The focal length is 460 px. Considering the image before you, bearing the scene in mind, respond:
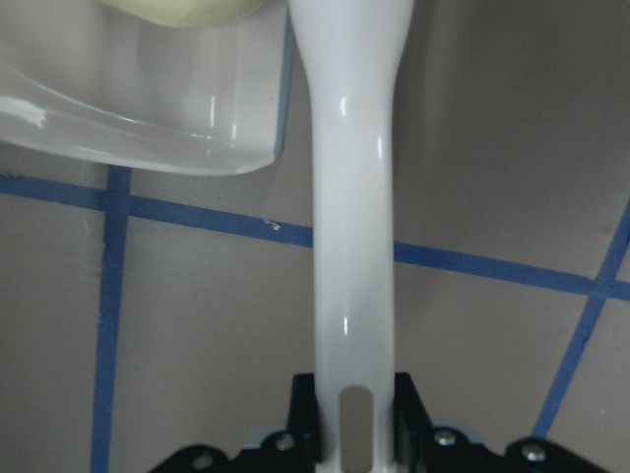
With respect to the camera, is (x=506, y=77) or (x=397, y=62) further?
(x=506, y=77)

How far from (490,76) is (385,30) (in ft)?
0.286

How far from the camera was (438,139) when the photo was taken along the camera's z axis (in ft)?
0.667

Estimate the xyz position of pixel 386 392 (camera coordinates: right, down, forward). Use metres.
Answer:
(0.021, 0.046, 0.138)

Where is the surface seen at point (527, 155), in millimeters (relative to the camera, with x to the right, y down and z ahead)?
(96, -38, 207)

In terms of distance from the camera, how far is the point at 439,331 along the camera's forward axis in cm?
23.4

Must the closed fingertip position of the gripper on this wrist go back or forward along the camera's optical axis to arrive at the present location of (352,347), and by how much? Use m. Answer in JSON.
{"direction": "back", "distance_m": 0.025}

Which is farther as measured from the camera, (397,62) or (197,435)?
(197,435)

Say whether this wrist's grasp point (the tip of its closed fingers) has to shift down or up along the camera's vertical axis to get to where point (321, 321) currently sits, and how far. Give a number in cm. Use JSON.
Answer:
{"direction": "up", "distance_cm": 3.2}

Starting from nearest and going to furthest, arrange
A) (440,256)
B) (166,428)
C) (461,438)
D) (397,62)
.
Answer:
1. (461,438)
2. (397,62)
3. (440,256)
4. (166,428)

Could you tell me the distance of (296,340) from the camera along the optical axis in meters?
0.232

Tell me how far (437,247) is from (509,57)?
0.290ft

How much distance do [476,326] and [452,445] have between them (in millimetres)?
134

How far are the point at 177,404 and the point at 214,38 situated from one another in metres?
0.180

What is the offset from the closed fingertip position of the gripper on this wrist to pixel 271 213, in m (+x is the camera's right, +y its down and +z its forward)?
(-0.033, -0.069, 0.050)

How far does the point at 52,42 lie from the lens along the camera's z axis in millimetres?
180

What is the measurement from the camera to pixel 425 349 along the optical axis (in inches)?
9.33

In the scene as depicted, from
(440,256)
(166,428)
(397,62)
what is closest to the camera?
(397,62)

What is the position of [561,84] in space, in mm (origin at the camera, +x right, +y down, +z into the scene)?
(107, -67, 198)

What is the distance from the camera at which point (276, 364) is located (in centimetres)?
23.6

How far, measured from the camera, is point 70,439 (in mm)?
244

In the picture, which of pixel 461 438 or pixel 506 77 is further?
pixel 506 77

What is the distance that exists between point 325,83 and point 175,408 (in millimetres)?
189

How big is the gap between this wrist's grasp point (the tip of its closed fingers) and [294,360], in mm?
79

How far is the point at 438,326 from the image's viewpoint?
0.233 m

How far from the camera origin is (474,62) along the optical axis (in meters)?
0.194

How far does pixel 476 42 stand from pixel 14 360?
0.263 meters
